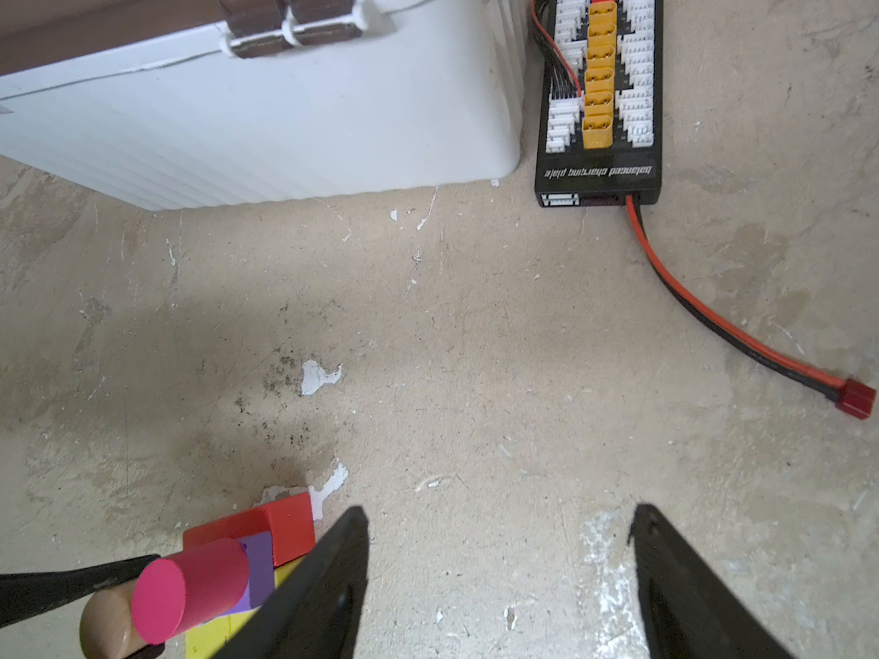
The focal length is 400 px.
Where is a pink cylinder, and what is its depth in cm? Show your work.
Pixel: (190, 586)
Endpoints: (173, 555), (205, 621)
Span in the image = sqrt((205 - 173)^2 + (621 - 555)^2) = 73 px
Physical span ≈ 3.0 cm
Distance = focal length * physical span / span in the image = 400 * 3.0 / 73 = 16.4 cm
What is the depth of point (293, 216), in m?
0.290
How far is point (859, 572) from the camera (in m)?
0.167
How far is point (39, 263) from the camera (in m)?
0.357
